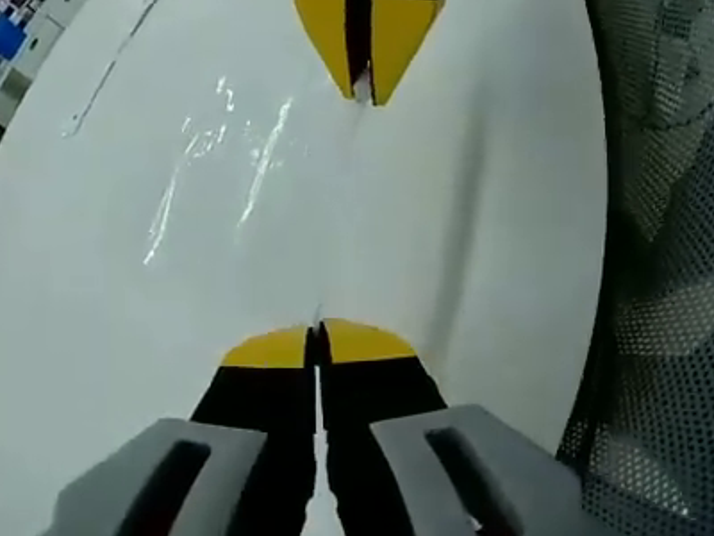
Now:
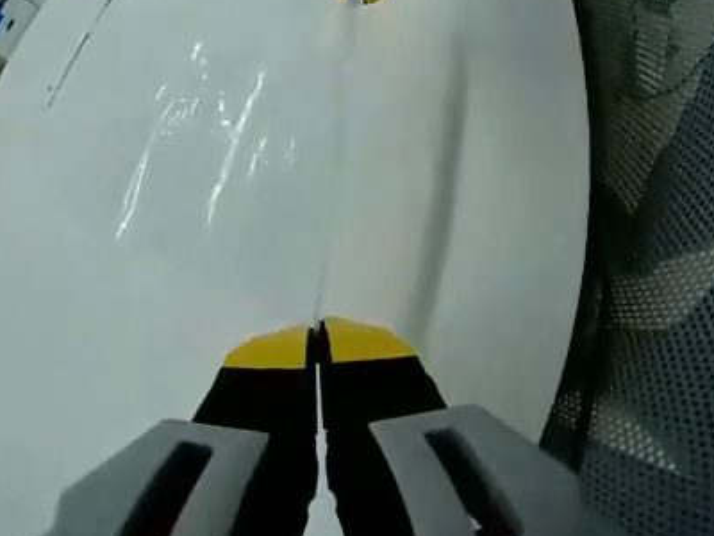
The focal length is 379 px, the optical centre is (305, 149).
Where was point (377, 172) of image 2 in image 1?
[399, 205]
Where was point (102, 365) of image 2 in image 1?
[122, 385]
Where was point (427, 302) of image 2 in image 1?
[446, 331]
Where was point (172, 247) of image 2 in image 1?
[196, 274]
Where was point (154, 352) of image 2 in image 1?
[175, 375]
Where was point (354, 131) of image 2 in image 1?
[377, 164]
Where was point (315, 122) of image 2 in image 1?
[339, 155]
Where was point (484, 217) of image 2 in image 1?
[502, 248]
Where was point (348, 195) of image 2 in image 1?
[371, 227]
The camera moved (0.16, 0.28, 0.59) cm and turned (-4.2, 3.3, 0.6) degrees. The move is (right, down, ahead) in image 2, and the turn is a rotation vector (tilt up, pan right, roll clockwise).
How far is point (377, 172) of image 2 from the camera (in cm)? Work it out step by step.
In image 1: (399, 205)
Lens distortion: small
With the camera's turn undone = (399, 205) rotated by (4.2, -3.3, -0.6) degrees = (376, 175)
Disparity in y = 175 - 172 = 3 px, too small to triangulate
Depth ≈ 18.8 cm
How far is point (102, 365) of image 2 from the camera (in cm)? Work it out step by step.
In image 1: (122, 385)
Lens distortion: too large to triangulate
Depth ≈ 21.3 cm
